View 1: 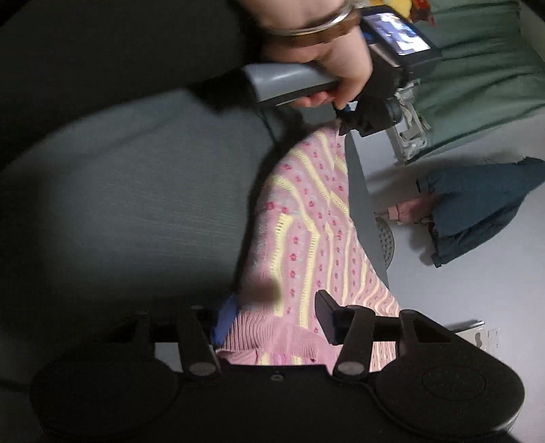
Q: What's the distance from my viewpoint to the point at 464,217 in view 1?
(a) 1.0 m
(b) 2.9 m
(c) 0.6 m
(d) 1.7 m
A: (a)
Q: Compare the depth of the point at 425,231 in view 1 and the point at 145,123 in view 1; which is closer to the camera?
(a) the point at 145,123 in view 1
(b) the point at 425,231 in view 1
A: (a)
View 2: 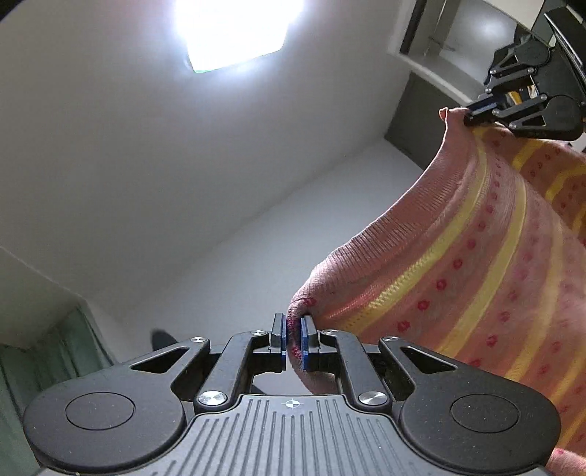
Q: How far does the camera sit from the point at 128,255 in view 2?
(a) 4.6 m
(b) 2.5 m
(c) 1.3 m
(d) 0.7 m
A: (c)
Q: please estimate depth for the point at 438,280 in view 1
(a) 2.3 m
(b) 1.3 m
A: (b)
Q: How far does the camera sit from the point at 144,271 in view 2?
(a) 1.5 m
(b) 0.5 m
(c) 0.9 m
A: (a)
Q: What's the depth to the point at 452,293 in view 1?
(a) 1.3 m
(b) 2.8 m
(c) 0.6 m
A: (a)
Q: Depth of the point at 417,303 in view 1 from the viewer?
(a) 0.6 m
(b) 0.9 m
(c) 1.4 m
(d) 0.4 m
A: (c)
